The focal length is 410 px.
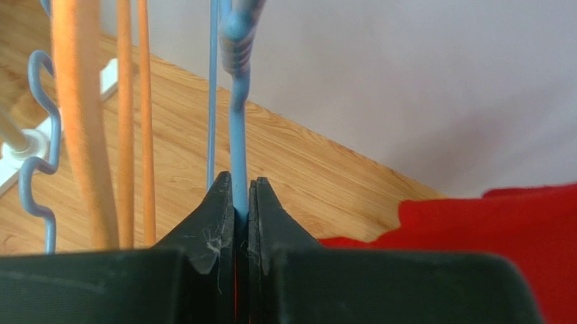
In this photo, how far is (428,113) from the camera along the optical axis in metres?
0.51

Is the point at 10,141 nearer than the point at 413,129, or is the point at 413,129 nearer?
the point at 10,141

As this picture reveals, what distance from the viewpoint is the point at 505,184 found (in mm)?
578

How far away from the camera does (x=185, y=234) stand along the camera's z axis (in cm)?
8.9

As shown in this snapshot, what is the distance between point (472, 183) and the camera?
1.986 ft

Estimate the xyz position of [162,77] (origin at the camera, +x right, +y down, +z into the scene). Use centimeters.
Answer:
(-19.8, -13.3, 61.1)

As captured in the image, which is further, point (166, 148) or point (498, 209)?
point (166, 148)

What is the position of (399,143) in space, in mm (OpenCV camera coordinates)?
(154, -27, 587)

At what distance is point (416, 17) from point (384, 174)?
293 mm

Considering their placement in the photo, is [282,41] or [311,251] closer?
[311,251]

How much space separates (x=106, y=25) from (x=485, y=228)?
0.57 meters

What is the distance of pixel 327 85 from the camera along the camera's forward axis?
534 millimetres

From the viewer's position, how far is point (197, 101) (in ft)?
2.00

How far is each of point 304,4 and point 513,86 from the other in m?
0.23

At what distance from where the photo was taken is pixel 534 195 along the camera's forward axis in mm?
340

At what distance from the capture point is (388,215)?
619mm

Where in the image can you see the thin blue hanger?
(239, 121)

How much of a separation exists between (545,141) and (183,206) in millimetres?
445
